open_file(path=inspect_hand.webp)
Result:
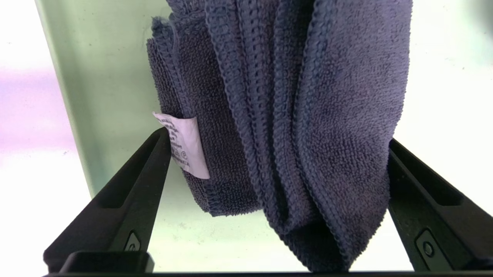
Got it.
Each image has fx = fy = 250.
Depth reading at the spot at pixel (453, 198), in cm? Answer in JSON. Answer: {"value_cm": 7.6}
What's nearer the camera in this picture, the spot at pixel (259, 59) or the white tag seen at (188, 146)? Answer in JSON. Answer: {"value": "spot at pixel (259, 59)"}
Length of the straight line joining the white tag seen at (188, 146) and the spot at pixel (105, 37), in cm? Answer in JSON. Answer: {"value_cm": 7.1}
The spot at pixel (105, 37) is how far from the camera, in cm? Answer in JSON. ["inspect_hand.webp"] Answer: {"value_cm": 11.8}
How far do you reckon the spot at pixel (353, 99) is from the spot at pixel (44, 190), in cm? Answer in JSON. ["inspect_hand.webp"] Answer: {"value_cm": 17.4}
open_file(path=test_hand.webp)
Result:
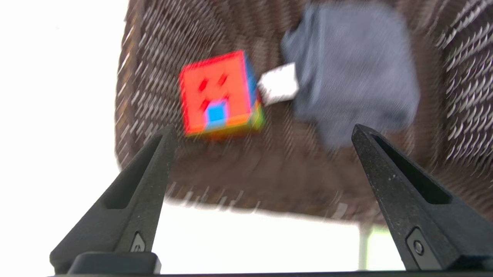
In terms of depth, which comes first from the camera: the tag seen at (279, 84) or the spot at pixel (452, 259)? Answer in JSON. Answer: {"value": "spot at pixel (452, 259)"}
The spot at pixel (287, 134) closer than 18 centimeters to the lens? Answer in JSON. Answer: {"value": false}
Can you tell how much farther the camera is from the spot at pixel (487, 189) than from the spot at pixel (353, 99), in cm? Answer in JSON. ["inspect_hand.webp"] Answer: {"value_cm": 5.7}
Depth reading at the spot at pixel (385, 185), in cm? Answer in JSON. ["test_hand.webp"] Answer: {"value_cm": 9.5}
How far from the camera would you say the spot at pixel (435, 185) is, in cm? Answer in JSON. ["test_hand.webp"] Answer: {"value_cm": 8.2}
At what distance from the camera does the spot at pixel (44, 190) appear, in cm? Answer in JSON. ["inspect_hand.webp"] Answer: {"value_cm": 14.7}
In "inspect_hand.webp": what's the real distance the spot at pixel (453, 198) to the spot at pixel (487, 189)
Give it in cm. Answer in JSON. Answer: {"value_cm": 8.6}
